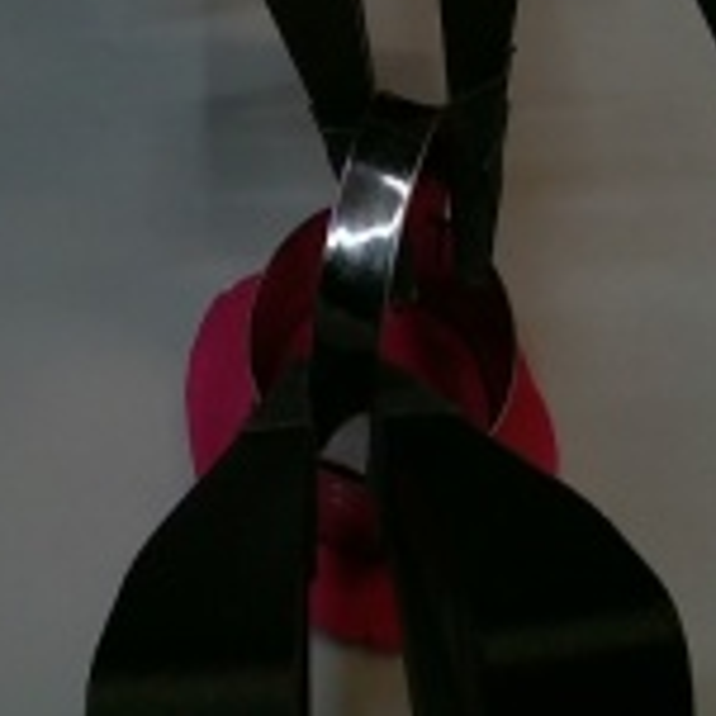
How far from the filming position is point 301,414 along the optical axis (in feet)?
0.411

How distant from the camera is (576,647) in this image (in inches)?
2.93

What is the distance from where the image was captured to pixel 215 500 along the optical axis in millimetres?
104

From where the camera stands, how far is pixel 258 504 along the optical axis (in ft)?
0.337

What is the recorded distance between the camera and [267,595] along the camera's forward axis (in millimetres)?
83

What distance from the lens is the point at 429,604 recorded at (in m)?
0.099

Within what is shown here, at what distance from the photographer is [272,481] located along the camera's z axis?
0.355 ft

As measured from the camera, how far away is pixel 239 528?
97mm
